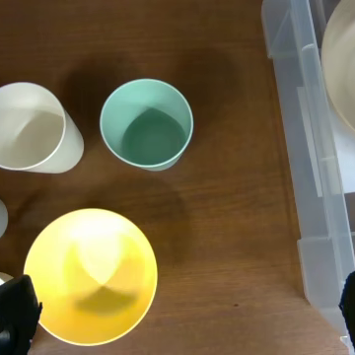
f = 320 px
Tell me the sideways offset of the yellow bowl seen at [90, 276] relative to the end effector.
10.6 cm to the left.

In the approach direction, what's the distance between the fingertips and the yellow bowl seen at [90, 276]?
It's 18.0 cm.

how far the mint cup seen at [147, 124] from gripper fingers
Around 27.6 cm, I'd say.

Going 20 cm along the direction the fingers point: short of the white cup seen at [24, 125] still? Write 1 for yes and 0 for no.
1

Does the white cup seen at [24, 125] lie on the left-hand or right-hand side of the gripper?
Left.

